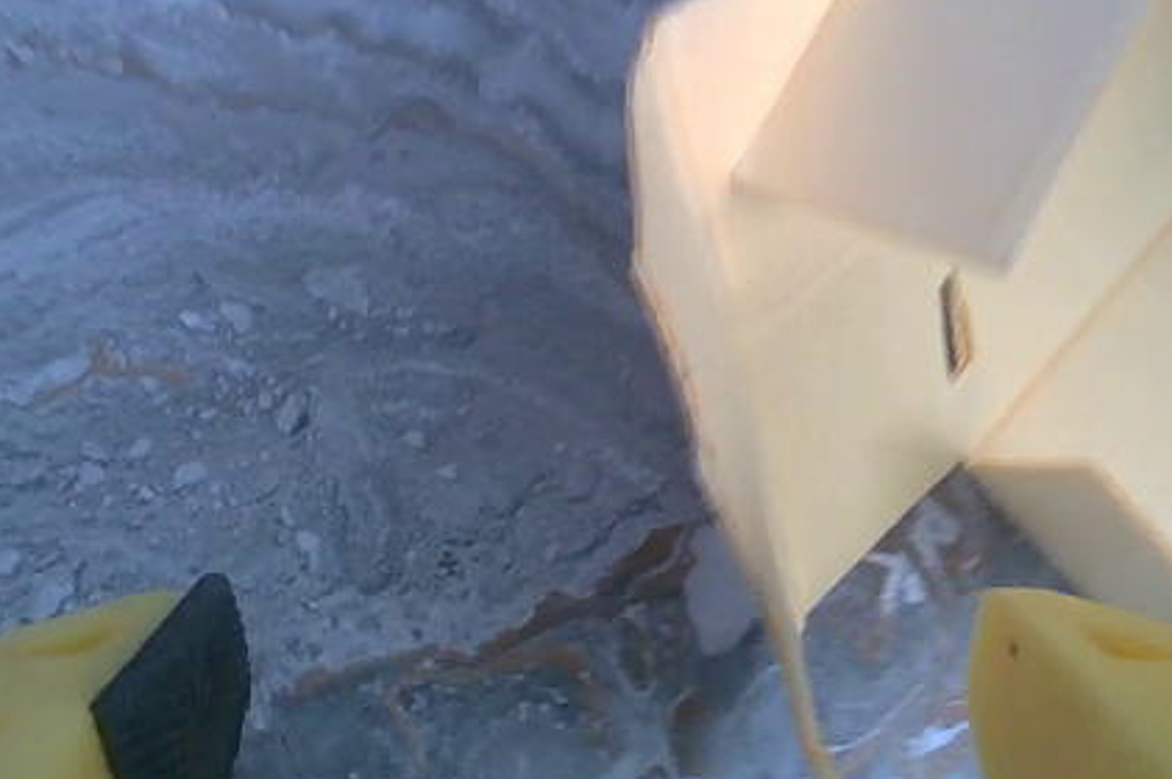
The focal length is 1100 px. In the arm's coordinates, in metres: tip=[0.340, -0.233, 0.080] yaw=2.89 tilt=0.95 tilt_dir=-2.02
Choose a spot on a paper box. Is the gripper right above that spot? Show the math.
Paper box: at (903, 296)
Going straight down, the gripper lands at: (466, 709)
Offset right in the picture ≈ 0.057 m
Offset up in the picture ≈ 0.055 m
Picture right, in the arm's axes = (cos(yaw), sin(yaw)) = (cos(2.89), sin(2.89)) = (-0.969, 0.249)
Picture up, in the arm's axes = (-sin(yaw), cos(yaw)) = (-0.249, -0.969)
Move = offset right × picture right + offset up × picture up = 0.057 × (-0.969, 0.249) + 0.055 × (-0.249, -0.969) = (-0.069, -0.039) m
New position = tip + move = (0.340, -0.233) + (-0.069, -0.039) = (0.271, -0.272) m
Distance to move = √((-0.069)² + (-0.039)²) = 0.079 m
Lined up (within 0.02 m)? 0.079 ≥ 0.02, so no
